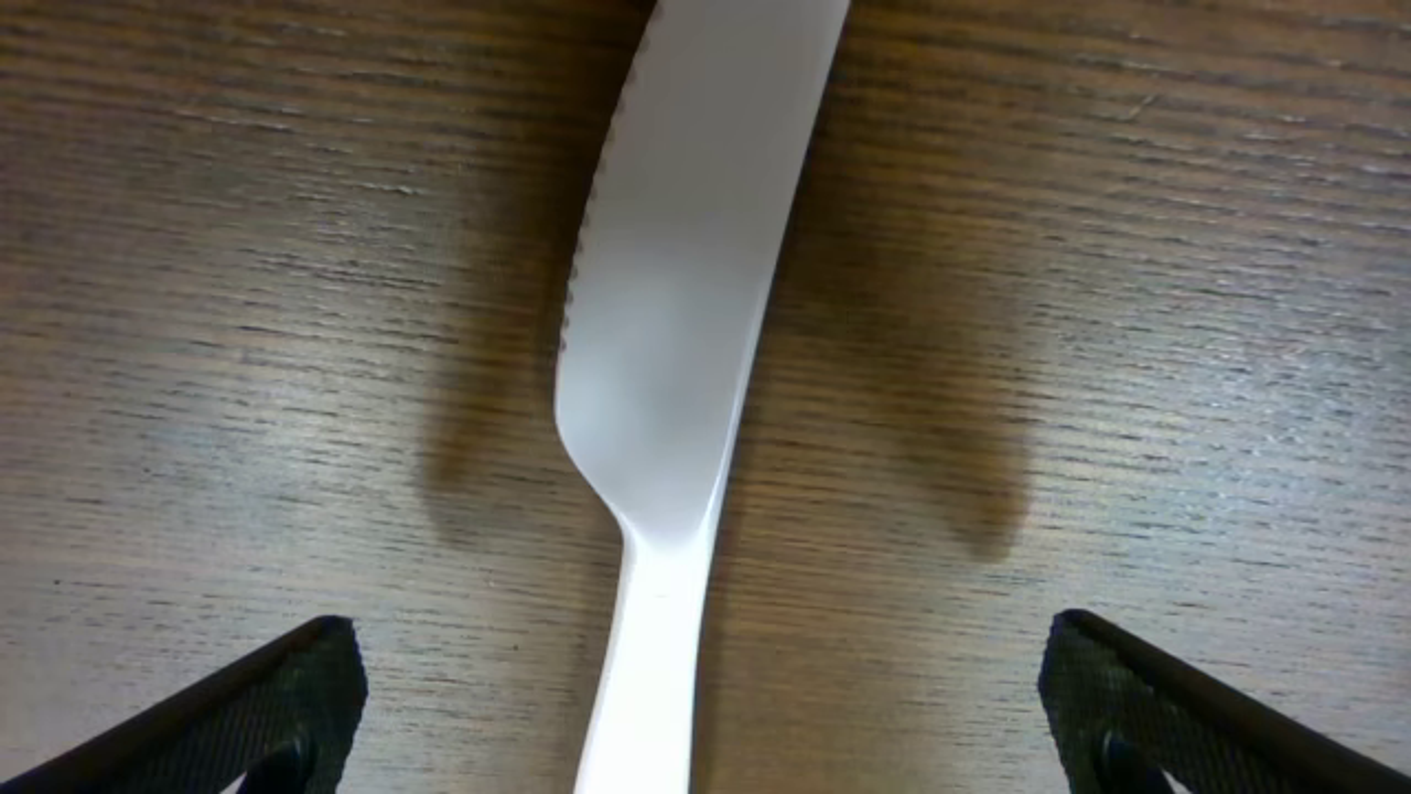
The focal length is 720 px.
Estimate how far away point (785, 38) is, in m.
0.066
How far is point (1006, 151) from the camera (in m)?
0.071
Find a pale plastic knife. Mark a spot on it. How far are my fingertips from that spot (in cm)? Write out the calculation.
Where the fingertips would meet: at (700, 651), depth ≈ 9.5 cm
Pale plastic knife: at (717, 106), depth ≈ 6.9 cm
Forward = object depth - fingertip depth = 6.9 - 9.5 = -2.6 cm
Right of the fingertips ≈ 0.2 cm
Down from the fingertips ≈ -6.2 cm
Total distance = √(forward² + right² + down²) = √((-2.6)² + 0.2² + (-6.2)²) = 6.7 cm
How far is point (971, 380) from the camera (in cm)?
8.6
